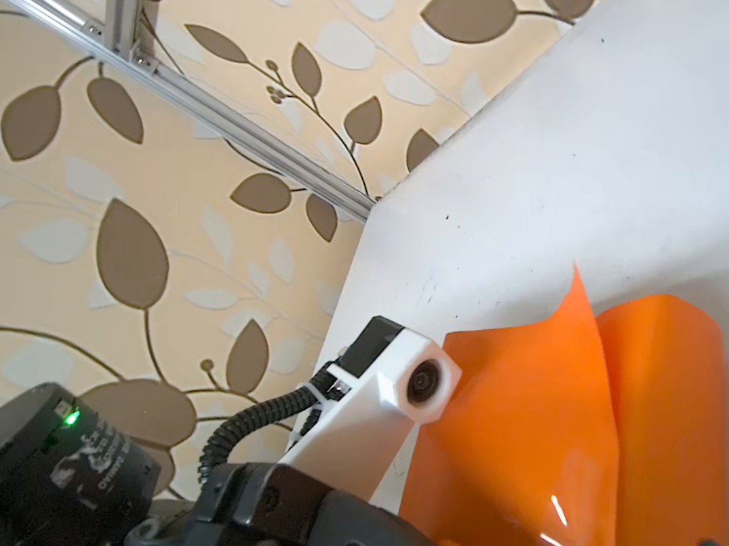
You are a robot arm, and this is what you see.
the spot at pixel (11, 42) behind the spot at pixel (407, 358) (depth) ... 582 millimeters.
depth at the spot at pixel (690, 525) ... 126 millimeters.
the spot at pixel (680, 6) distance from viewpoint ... 317 millimeters.
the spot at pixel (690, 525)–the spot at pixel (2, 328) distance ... 771 millimeters.
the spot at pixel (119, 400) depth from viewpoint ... 710 millimeters.
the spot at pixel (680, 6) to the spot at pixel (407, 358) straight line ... 340 millimeters.
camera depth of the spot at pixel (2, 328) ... 688 millimeters.
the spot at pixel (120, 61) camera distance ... 821 millimeters.
